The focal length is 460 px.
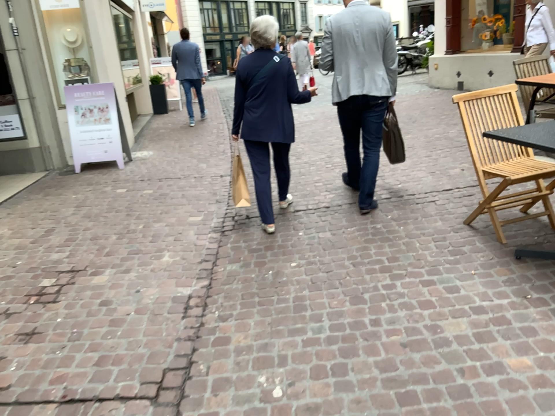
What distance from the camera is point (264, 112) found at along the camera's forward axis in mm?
3473

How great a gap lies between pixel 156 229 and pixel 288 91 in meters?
1.61

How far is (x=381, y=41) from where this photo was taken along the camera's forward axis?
342cm

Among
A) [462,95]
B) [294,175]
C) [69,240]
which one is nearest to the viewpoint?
[462,95]

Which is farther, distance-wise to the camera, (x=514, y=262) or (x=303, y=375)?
(x=514, y=262)

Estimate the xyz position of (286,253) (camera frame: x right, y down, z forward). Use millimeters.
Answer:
(95, 320, 3266)

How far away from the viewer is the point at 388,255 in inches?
118

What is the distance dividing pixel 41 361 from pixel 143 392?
25.2 inches

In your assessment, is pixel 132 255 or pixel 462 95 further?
pixel 132 255

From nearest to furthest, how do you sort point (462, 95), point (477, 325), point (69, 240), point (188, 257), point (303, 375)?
point (303, 375), point (477, 325), point (462, 95), point (188, 257), point (69, 240)

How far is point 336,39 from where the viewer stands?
3.43 metres

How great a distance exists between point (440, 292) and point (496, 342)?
1.51 feet

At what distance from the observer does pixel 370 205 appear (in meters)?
3.72

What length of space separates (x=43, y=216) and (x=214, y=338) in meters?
2.83

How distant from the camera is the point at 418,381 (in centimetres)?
192

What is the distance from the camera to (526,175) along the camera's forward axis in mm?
2809

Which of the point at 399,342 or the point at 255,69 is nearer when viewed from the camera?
the point at 399,342

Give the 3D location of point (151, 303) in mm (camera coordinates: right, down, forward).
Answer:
(-736, 579, 2809)

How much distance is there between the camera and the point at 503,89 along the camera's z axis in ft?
10.5

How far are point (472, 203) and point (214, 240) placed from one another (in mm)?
2036

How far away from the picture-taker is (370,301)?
8.30 ft

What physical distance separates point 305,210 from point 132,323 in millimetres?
1869

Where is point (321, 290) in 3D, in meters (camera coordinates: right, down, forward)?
(0.28, 0.48, 2.72)
